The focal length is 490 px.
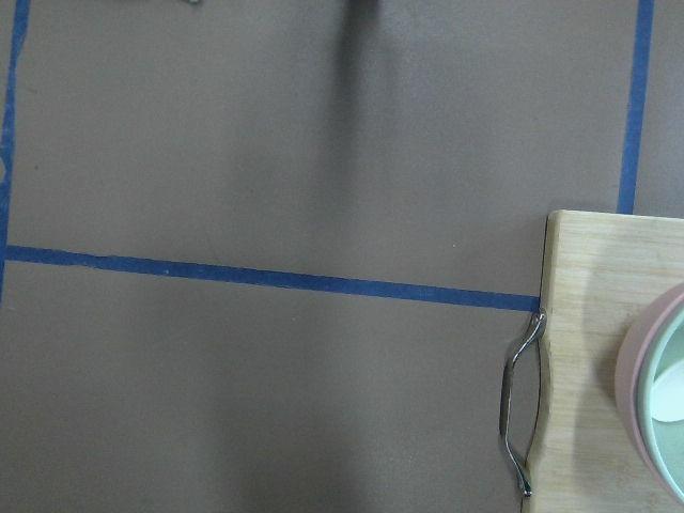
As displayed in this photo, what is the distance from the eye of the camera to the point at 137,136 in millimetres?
321

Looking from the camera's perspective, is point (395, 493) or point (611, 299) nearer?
point (611, 299)

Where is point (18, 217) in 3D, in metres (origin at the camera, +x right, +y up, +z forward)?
(-0.213, 0.025, 0.323)

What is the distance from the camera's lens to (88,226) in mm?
322

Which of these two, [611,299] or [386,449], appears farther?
[386,449]

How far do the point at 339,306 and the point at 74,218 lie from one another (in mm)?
182

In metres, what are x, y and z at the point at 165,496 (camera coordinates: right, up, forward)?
(-0.117, -0.158, 0.323)

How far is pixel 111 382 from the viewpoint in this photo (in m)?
0.323

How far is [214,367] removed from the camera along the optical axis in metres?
0.321

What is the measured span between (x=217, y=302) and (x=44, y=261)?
0.117 meters

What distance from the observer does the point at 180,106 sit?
1.050ft

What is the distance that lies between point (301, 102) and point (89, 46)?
0.144 metres

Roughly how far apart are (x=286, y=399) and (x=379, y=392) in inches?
2.38

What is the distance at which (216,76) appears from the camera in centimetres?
31.9

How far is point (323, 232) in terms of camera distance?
0.319m

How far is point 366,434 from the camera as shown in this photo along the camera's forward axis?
0.320 metres

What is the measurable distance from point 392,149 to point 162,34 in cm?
16.6

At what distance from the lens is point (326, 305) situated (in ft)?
1.047

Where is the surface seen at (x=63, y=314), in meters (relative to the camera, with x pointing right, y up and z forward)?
(-0.183, -0.039, 0.323)

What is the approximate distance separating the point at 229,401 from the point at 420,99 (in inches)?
9.08
